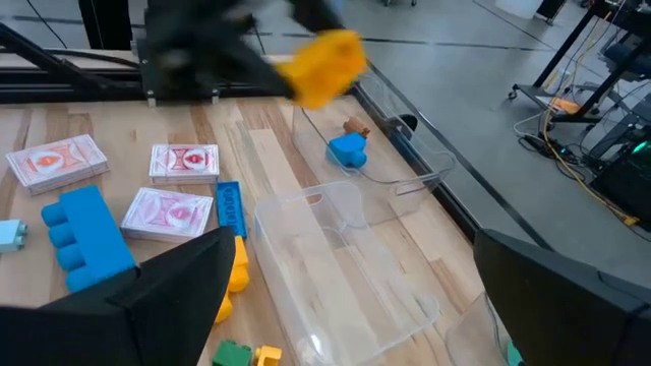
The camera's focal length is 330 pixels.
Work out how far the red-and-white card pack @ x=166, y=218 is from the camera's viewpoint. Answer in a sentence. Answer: The camera is 40.5 cm from the red-and-white card pack @ x=166, y=218.
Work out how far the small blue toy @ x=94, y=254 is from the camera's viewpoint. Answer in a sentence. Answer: The camera is 33.9 cm from the small blue toy @ x=94, y=254.
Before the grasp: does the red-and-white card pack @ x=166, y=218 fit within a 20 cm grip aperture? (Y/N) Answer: Y
